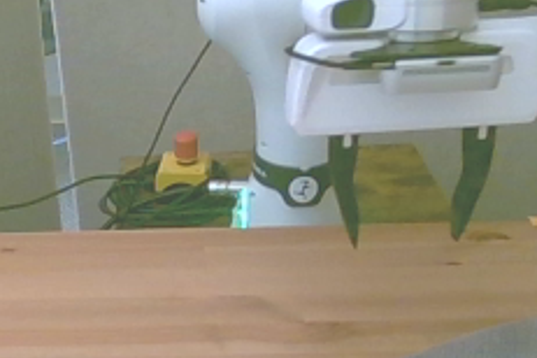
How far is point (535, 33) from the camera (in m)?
0.673
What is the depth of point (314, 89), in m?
0.685
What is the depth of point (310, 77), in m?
0.678
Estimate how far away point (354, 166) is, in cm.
72.1
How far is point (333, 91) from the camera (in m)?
0.687
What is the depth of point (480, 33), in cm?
67.2
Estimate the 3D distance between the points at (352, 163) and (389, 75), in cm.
7.4
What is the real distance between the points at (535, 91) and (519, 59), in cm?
3.0
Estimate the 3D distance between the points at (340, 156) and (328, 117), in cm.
3.7
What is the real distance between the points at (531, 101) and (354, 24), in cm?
15.9
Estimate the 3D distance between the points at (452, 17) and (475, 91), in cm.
7.2
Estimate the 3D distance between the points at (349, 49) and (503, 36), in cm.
11.7
